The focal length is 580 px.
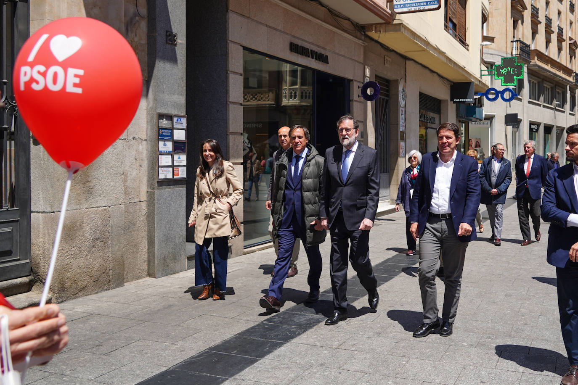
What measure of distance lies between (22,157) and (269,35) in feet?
17.3

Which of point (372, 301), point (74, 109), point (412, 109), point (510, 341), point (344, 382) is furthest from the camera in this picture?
point (412, 109)

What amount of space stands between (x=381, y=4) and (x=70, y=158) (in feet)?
38.5

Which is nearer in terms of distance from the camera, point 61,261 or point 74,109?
point 74,109

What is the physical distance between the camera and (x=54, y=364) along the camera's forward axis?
4352 mm

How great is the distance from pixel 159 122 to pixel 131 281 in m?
2.03

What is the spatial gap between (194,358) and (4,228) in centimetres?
278

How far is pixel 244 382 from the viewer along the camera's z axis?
3.95 meters

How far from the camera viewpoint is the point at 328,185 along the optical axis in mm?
5719

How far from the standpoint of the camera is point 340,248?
5.56 m

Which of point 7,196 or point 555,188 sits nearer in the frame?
point 555,188

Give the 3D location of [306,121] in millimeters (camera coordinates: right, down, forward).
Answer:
(368, -1505, 12273)

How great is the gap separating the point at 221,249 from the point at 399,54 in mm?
11960

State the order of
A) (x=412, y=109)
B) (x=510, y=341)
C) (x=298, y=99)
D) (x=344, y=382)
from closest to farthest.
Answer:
1. (x=344, y=382)
2. (x=510, y=341)
3. (x=298, y=99)
4. (x=412, y=109)

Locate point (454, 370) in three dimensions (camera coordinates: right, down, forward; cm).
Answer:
(119, 127, 416)

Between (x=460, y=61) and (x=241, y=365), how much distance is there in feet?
62.7

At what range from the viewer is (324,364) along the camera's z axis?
431 centimetres

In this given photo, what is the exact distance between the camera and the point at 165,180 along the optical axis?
752 cm

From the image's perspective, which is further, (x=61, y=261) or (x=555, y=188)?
(x=61, y=261)

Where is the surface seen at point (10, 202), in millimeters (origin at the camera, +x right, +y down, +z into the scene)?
(-2891, 107, 6043)

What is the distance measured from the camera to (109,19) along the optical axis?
6707mm

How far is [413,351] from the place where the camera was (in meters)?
4.60

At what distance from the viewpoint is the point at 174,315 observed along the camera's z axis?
5.73m
